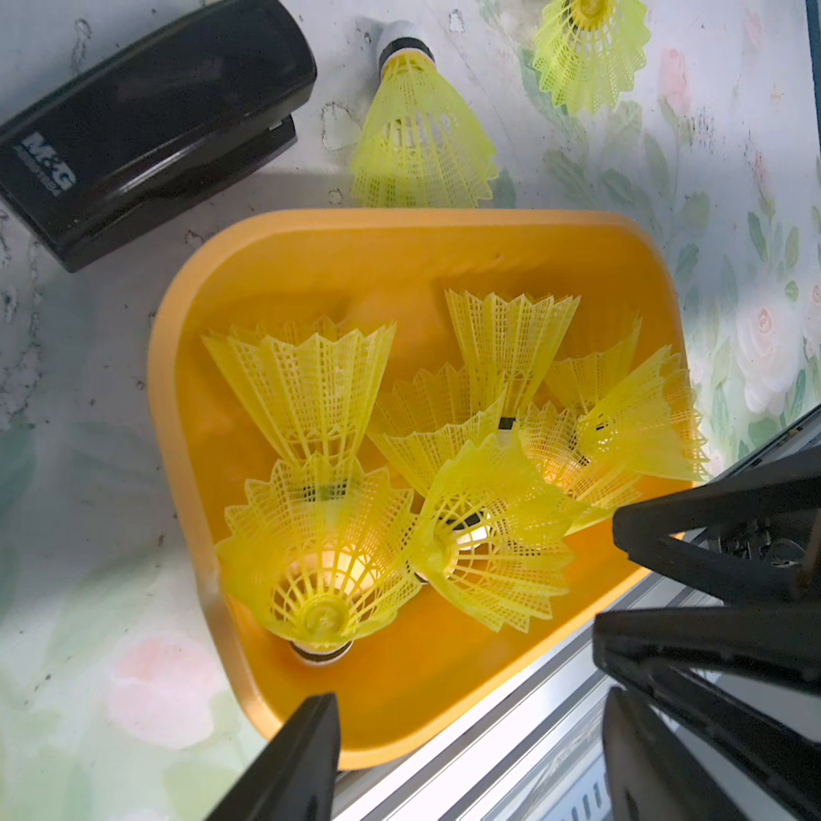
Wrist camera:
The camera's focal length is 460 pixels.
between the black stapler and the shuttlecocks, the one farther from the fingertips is the black stapler.
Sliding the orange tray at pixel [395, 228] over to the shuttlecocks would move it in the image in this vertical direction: down.
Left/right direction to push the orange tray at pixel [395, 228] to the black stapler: left.
